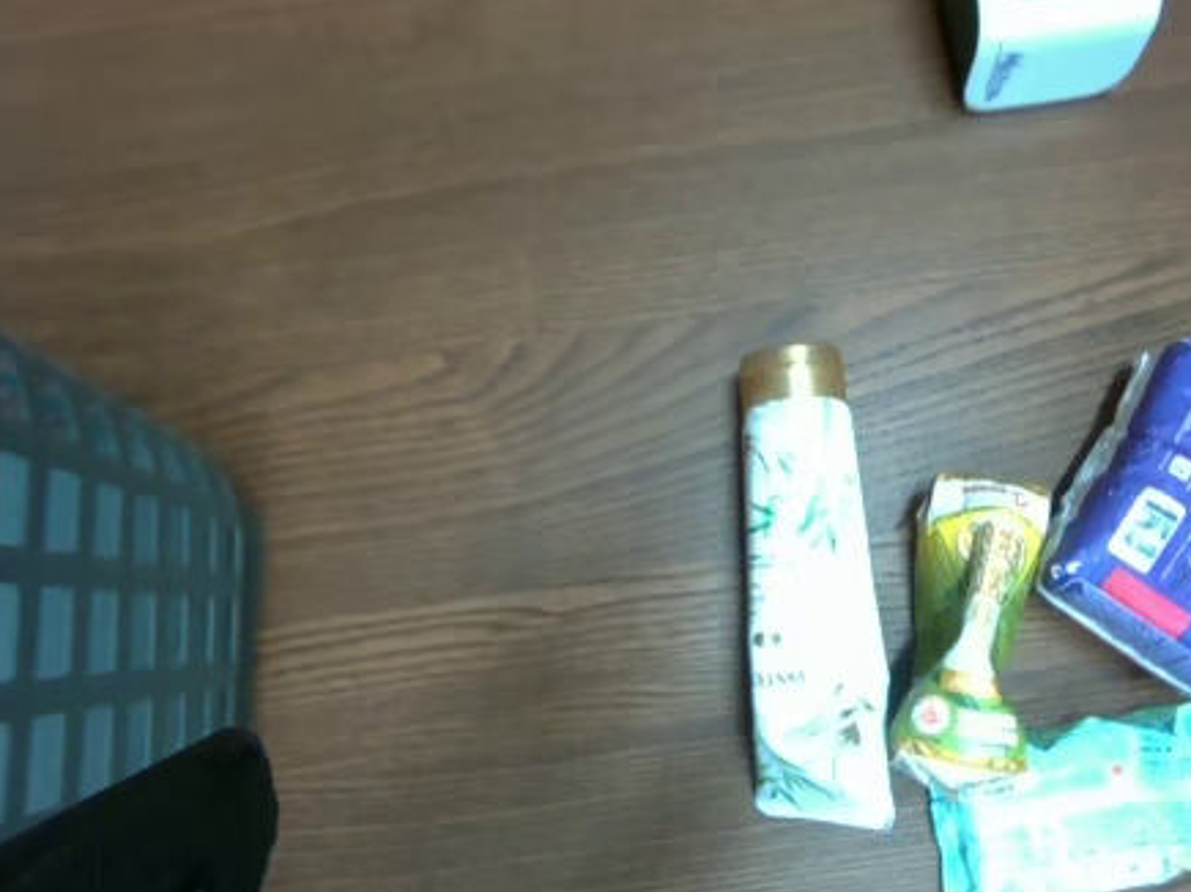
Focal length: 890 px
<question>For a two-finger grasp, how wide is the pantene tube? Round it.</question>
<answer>2 inches</answer>
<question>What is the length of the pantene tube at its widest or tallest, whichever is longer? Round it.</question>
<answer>8 inches</answer>
